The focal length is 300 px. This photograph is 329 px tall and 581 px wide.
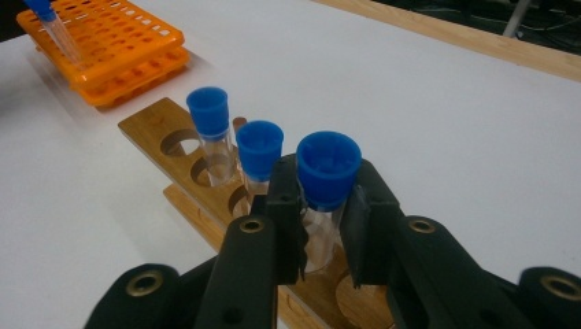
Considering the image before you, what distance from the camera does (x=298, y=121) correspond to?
29.3 centimetres

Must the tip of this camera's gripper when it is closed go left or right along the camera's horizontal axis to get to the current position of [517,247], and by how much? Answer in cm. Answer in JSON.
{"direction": "right", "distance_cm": 14.2}

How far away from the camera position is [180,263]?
0.206 meters

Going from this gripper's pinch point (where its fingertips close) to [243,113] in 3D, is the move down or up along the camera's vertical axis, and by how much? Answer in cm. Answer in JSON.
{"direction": "up", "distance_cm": 5.9}

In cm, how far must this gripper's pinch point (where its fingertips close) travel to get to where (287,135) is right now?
17.3

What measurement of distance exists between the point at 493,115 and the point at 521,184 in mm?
80

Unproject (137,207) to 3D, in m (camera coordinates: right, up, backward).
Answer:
(-0.123, -0.035, -0.240)

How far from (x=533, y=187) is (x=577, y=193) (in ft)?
0.091

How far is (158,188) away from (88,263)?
0.072 m

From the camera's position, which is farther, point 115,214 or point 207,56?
point 207,56

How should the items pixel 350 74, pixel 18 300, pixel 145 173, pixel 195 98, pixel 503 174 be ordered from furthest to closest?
1. pixel 350 74
2. pixel 145 173
3. pixel 503 174
4. pixel 18 300
5. pixel 195 98

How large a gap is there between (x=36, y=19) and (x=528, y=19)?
211.2 centimetres

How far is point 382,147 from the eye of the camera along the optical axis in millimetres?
263

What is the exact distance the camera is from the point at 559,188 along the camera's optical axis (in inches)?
8.77

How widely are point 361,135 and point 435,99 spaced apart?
0.307ft

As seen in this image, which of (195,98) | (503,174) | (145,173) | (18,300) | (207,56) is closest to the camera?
(195,98)

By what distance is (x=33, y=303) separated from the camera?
0.643ft

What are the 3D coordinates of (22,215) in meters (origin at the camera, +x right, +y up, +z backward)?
(-0.220, -0.043, -0.243)

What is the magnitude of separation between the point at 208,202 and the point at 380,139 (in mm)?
183

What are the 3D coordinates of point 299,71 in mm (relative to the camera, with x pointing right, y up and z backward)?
(11, 108, -350)

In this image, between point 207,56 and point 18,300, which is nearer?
point 18,300

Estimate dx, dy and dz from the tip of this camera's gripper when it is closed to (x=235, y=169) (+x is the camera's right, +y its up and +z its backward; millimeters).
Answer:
(-36, 4, -34)

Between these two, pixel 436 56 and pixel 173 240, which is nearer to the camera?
pixel 173 240

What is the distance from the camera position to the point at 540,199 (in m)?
0.218

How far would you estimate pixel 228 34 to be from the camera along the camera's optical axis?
42.3 centimetres

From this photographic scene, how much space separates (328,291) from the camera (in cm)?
8.9

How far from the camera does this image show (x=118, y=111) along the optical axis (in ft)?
1.066
